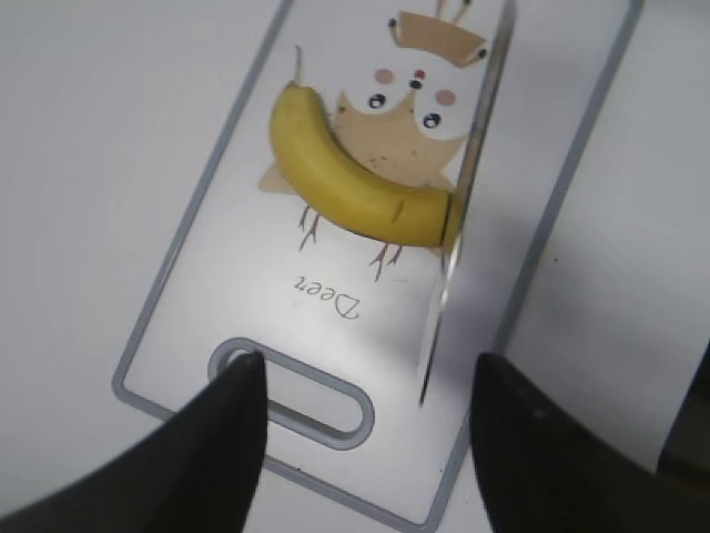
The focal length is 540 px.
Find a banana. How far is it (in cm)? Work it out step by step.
Pixel: (375, 208)
Edges: (272, 117), (438, 245)
Span in the image = sqrt((438 - 272)^2 + (245 - 117)^2) = 210 px
Physical span: about 12.9 cm
Distance from the camera = focal length * physical span / span in the image = 540 * 12.9 / 210 = 33.2 cm
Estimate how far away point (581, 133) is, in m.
0.34
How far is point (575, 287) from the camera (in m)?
0.34
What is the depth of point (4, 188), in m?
0.38
